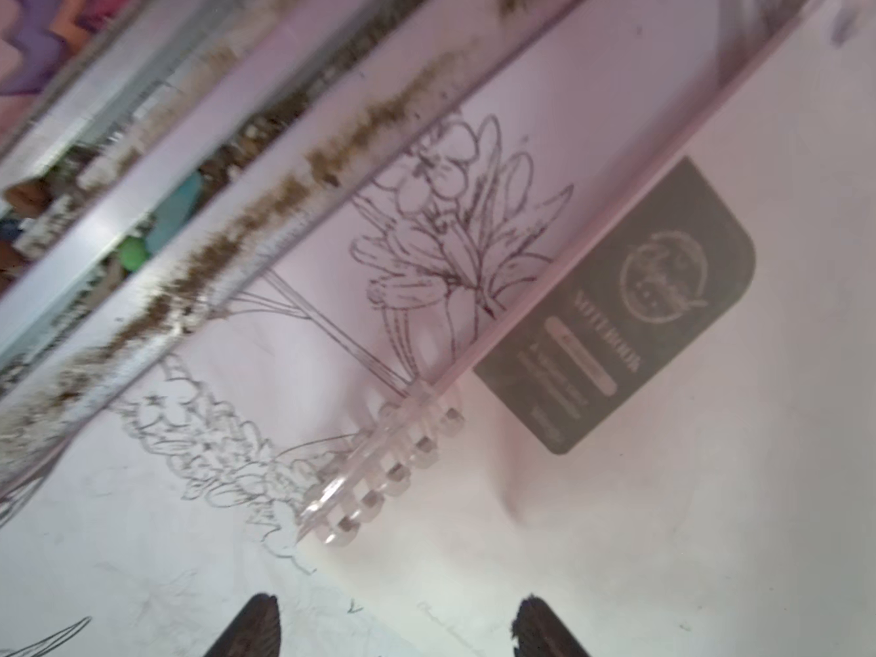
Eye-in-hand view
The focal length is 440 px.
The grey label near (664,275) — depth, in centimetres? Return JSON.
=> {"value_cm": 9.7}
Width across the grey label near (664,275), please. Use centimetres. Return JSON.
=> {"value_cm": 3.1}
